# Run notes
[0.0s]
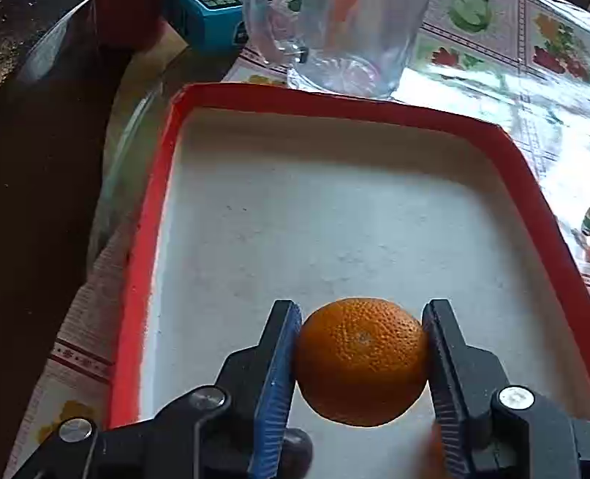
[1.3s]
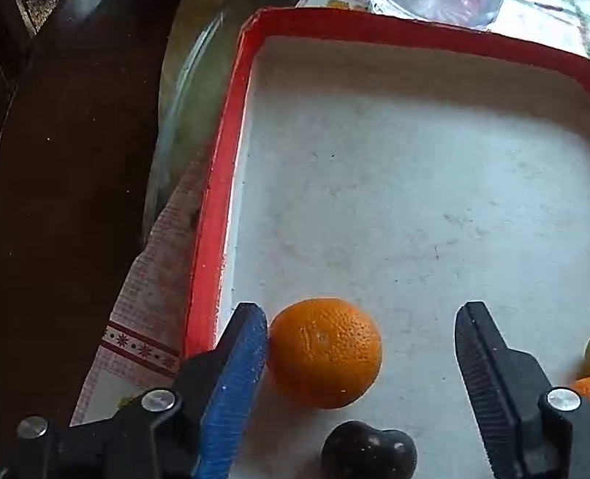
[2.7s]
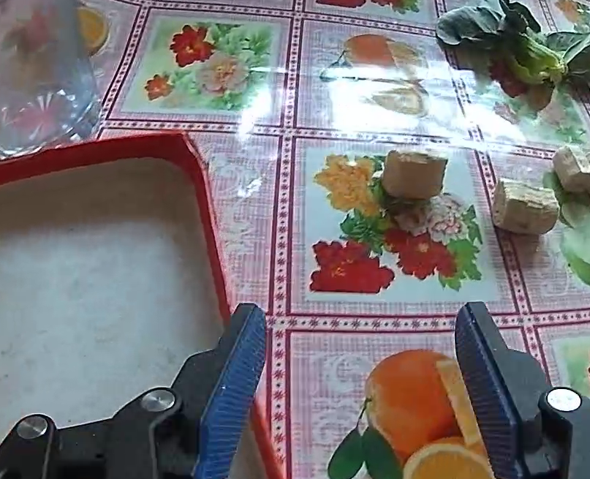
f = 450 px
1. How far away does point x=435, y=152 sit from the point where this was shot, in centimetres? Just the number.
22.4
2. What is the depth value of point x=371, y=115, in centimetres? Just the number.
27.9
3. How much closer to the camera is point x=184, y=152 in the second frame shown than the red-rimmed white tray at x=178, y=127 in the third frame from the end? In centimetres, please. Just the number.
3.9
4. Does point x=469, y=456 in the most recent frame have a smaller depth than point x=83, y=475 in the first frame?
no
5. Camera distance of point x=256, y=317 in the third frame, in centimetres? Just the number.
11.8
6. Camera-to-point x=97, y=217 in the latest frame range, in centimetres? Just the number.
22.0
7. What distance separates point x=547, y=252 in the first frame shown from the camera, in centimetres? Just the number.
21.8
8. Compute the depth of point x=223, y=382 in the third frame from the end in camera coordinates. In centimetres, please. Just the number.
9.1
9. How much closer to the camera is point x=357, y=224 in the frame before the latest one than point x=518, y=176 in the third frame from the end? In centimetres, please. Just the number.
7.4
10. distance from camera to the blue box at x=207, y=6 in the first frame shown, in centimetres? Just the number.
29.5
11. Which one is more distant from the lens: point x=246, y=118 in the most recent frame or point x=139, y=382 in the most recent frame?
point x=246, y=118 in the most recent frame
